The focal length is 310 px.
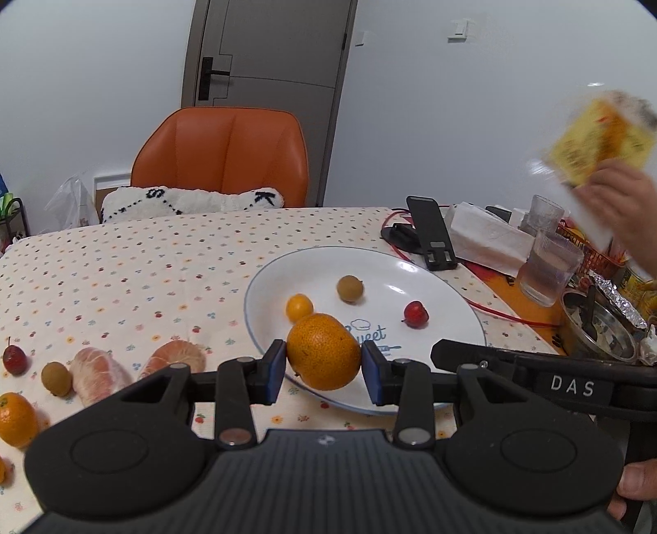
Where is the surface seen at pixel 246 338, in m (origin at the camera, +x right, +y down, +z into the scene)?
(-0.067, 0.053, 0.249)

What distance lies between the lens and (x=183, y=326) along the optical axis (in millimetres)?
246

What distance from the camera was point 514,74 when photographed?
664mm

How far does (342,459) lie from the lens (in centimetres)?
5.3

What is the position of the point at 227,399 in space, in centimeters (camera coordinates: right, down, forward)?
(-2.7, 3.4, 7.6)

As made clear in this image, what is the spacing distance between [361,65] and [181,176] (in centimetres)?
120.7

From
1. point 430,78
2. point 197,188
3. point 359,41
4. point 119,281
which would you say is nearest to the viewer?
point 119,281

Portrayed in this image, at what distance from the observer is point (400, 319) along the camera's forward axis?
294mm

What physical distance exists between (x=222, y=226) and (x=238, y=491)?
421 mm

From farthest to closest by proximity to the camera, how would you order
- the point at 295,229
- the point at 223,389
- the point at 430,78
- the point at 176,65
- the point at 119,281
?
1. the point at 176,65
2. the point at 430,78
3. the point at 295,229
4. the point at 119,281
5. the point at 223,389

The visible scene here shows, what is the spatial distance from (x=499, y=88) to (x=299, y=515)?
109.6cm

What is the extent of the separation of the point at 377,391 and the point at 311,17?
1.838 meters

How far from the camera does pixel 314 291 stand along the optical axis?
302mm

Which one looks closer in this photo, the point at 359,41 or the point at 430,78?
the point at 430,78

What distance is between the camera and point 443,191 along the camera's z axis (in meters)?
1.047

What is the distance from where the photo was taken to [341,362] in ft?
0.467

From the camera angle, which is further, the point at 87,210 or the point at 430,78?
the point at 87,210

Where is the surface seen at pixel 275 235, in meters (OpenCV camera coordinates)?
(-0.072, -0.056, 0.425)

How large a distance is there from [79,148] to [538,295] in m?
1.880

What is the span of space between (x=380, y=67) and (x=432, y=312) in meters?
1.401

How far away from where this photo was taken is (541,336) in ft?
1.037

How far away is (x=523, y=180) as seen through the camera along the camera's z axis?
747 millimetres

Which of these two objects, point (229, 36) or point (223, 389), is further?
point (229, 36)
